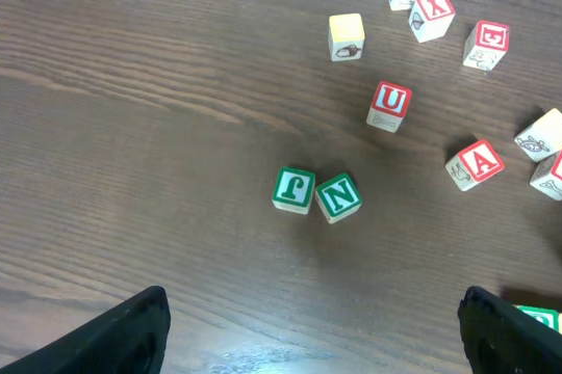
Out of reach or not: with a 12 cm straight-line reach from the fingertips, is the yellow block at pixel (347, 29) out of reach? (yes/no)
Yes

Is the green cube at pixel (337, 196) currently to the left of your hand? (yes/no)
No

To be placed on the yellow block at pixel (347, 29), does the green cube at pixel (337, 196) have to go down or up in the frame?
Up

